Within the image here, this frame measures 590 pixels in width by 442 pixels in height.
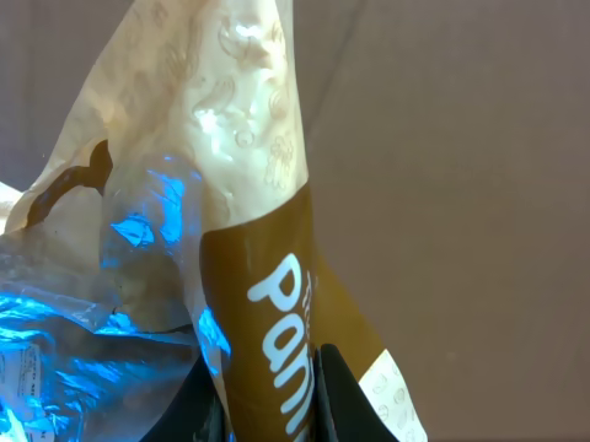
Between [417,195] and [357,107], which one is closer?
[357,107]

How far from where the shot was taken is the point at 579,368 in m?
0.418

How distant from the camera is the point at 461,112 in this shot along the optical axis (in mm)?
230

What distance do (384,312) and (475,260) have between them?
7.6 centimetres

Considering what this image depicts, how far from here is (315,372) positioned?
0.083 m

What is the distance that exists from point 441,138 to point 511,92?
0.046 m

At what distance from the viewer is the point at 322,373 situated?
0.077m

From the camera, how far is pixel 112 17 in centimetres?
16.4

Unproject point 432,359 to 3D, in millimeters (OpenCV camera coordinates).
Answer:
(116, 118, 344)

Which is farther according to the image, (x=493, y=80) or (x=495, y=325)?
(x=495, y=325)

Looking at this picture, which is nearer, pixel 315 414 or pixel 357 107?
pixel 315 414

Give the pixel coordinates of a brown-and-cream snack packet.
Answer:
(256, 147)

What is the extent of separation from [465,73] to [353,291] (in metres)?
0.152

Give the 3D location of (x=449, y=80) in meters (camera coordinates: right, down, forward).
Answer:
(0.083, -0.076, 0.218)

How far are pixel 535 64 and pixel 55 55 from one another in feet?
0.803

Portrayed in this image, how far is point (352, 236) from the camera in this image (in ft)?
0.838

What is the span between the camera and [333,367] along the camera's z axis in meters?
0.079

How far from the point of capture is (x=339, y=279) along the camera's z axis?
0.271 meters
